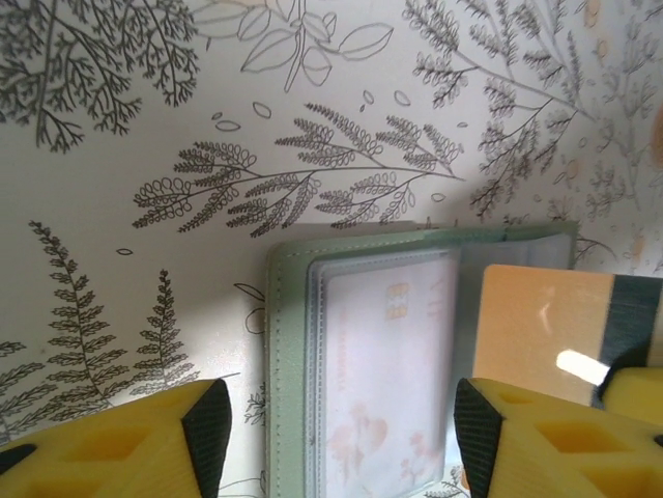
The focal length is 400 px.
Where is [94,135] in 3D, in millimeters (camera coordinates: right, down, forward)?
(-53, -25, 87)

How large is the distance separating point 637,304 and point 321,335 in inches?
3.62

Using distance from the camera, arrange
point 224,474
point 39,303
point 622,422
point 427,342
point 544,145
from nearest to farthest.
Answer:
point 622,422 → point 39,303 → point 224,474 → point 427,342 → point 544,145

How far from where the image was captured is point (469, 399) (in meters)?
0.084

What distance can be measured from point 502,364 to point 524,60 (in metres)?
0.115

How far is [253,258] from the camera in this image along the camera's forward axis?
112mm

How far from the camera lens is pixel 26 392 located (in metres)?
0.090

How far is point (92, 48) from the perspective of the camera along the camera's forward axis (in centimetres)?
8.4

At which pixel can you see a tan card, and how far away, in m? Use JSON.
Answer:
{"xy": [539, 331], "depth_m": 0.127}

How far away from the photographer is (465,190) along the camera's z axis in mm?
152

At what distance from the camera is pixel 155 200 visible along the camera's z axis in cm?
9.6

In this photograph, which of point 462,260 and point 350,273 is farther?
point 462,260

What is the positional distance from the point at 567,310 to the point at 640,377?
0.084 feet

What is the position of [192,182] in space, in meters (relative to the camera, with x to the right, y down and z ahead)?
(-0.035, -0.017, 0.100)

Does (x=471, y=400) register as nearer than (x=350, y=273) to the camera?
Yes

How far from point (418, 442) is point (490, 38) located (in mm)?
150

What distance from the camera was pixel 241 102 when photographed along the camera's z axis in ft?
0.336

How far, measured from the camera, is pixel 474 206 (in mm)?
156
